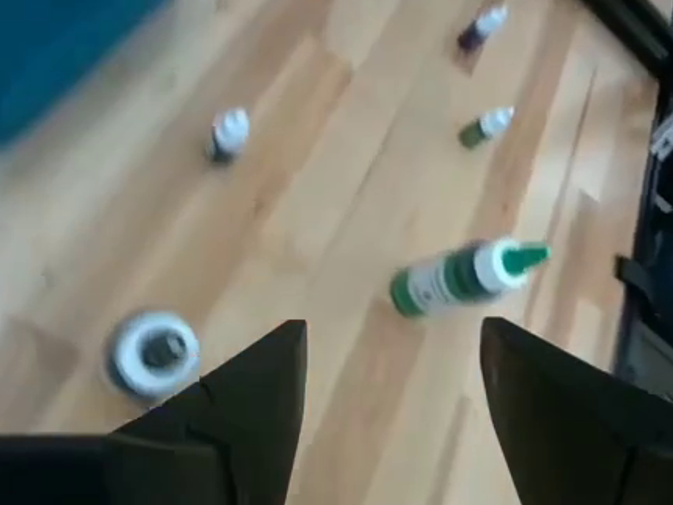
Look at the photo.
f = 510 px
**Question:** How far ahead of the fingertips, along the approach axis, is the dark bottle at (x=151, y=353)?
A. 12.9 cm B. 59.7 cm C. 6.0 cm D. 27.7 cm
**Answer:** A

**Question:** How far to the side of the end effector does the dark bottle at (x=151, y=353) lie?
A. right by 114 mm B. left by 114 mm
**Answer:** B

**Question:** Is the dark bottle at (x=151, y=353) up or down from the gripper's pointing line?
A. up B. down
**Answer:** B

